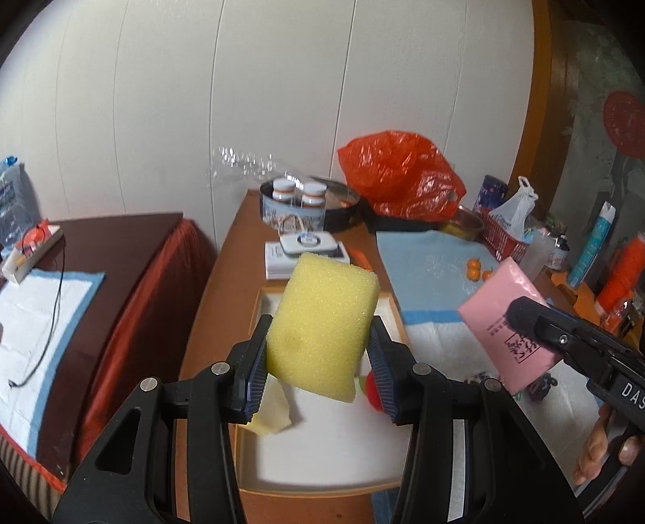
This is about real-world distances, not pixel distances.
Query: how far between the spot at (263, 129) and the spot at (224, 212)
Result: 0.314 m
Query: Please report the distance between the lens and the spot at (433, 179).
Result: 0.557 m
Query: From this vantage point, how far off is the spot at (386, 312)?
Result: 0.389 m
